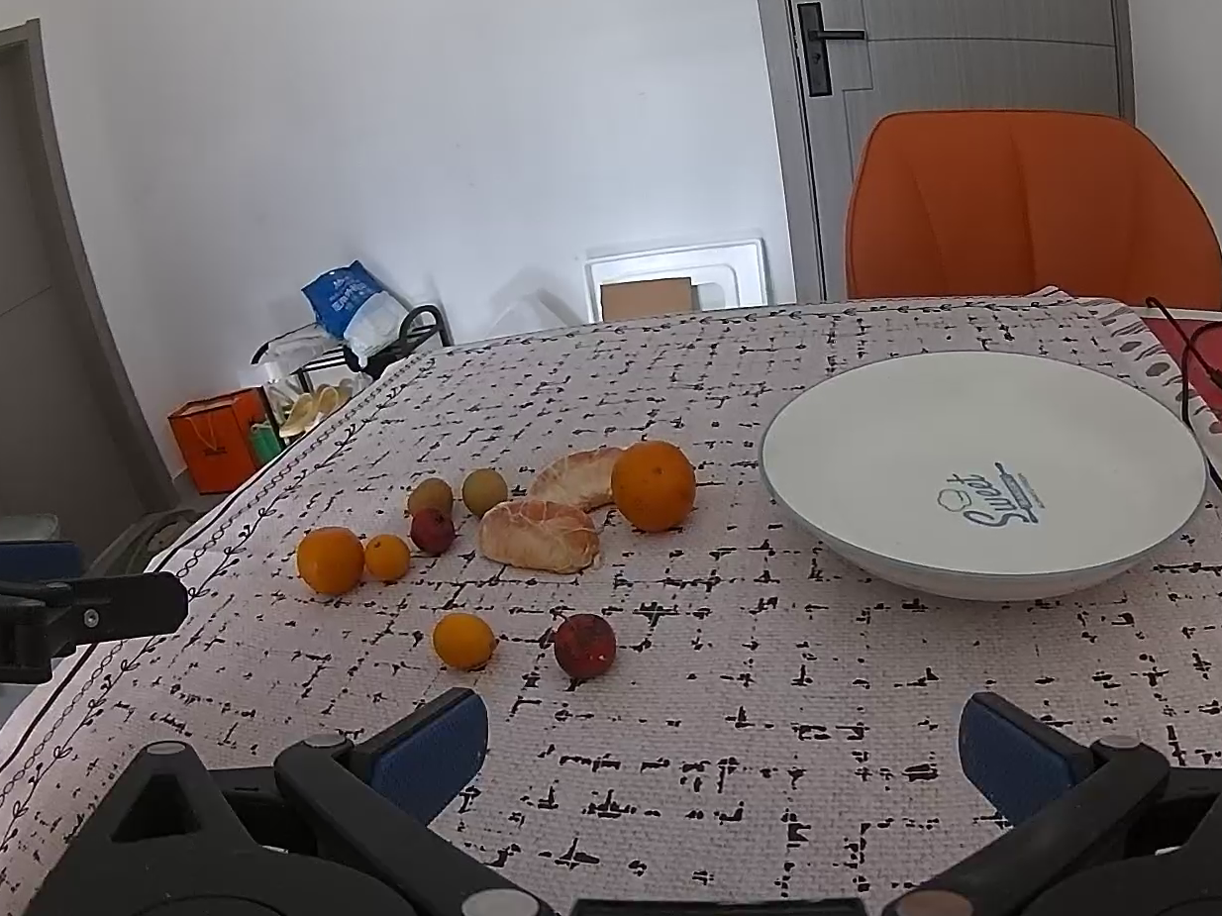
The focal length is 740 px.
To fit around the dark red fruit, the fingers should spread 1.0 inches.
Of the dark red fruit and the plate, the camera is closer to the dark red fruit.
